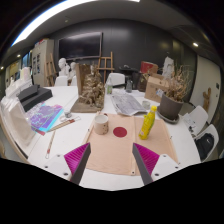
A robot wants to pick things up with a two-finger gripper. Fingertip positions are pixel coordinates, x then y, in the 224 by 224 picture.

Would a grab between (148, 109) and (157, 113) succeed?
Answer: Yes

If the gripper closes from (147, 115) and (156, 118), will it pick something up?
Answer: No

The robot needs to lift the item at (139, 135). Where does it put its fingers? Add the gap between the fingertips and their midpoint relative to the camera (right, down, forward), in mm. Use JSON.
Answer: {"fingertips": [[148, 110], [156, 114]], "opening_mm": 53, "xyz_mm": [204, 4, 413]}

